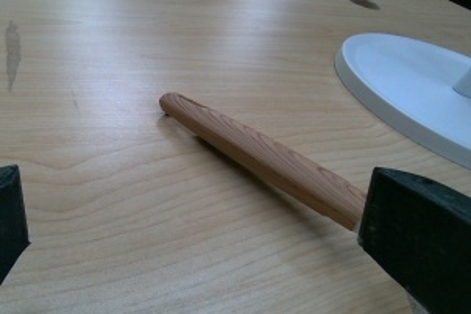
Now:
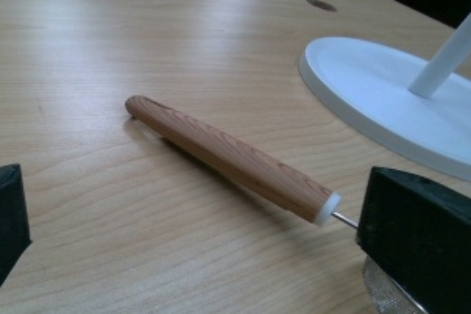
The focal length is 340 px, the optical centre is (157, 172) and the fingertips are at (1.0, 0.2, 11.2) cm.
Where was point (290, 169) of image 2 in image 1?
[330, 173]
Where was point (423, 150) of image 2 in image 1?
out of view
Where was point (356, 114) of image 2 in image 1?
[399, 116]
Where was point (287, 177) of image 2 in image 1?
[327, 181]
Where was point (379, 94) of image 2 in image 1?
[423, 95]
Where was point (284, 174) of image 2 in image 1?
[323, 178]
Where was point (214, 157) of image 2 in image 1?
[249, 157]
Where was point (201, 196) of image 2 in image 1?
[235, 197]
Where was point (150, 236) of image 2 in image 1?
[182, 236]
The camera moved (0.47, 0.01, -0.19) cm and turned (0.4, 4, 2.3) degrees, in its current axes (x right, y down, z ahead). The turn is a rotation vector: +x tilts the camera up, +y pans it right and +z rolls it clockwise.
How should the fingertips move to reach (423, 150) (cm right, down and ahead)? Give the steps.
Same point in image 1: out of view, so can't triangulate
Depth by eye ≈ 22.8 cm
Right of the camera ≈ 18.0 cm
Down from the camera ≈ -1.4 cm
From the fingertips = (right, down, depth) - fingertips = (18.0, -1.4, 22.8) - (1.0, 0.2, 11.2) = (17.0, -1.6, 11.6) cm
Between the fingers? no
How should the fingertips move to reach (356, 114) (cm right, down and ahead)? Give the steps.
Same point in image 1: (399, 116)
Lens distortion: small
Corrected for the turn = (399, 116) rotated by (-0.4, -4, -2.3) degrees = (362, 112)
Disparity in x = 362 - 356 = 6 px, too small to triangulate
Depth by eye ≈ 24.8 cm
Right of the camera = (x - centre x) · depth / focal length = (356 - 157) · 24.8 / 340 = 14.5 cm
Down from the camera = (y - centre y) · depth / focal length = (114 - 172) · 24.8 / 340 = -4.2 cm
From the fingertips = (right, down, depth) - fingertips = (14.5, -4.2, 24.8) - (1.0, 0.2, 11.2) = (13.5, -4.4, 13.6) cm
Between the fingers? no
